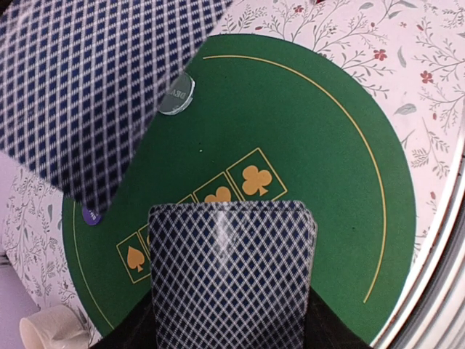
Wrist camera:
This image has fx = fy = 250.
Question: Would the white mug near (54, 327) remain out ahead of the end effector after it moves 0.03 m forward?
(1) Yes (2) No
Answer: 1

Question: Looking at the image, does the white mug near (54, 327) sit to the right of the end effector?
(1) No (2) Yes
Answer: 1

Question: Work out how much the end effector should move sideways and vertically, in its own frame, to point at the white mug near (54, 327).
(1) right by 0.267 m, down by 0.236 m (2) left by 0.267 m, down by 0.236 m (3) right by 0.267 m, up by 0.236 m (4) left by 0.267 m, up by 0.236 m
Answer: 2

